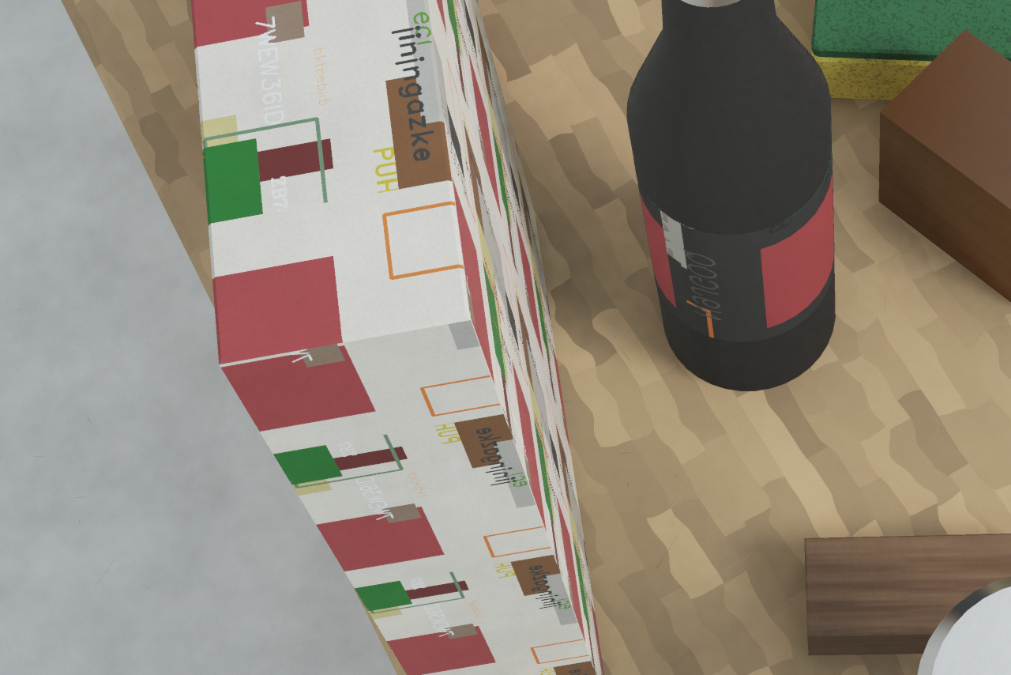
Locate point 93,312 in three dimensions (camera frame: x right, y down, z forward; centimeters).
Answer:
(-28.0, -1.7, 155.1)

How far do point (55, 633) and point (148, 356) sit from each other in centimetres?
19.8

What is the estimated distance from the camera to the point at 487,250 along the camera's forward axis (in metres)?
0.556

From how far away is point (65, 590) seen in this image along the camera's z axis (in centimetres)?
146.6

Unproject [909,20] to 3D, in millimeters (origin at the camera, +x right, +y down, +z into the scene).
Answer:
(141, -111, 795)

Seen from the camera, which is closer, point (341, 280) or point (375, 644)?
point (341, 280)

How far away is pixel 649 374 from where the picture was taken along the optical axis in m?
0.789

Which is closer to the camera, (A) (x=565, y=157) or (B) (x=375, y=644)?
(A) (x=565, y=157)

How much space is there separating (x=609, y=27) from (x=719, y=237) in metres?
0.194

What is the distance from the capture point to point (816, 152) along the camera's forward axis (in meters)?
0.660

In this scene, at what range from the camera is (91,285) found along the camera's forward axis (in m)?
1.560

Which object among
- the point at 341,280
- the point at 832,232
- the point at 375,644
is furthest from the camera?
the point at 375,644

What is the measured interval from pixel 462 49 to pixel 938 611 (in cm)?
25.1

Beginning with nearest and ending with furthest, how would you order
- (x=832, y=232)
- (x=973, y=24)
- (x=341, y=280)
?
(x=341, y=280)
(x=832, y=232)
(x=973, y=24)

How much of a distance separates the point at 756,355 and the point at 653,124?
0.419 feet

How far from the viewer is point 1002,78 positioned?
0.749 meters

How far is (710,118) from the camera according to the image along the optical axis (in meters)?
0.637

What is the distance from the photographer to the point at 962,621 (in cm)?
62.3

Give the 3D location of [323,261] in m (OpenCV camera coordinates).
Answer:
(-0.039, -0.016, 0.483)

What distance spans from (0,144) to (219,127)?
1.162 meters

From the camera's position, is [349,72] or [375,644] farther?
[375,644]

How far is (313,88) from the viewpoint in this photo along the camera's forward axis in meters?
0.502

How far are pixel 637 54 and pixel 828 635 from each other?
24.1 centimetres
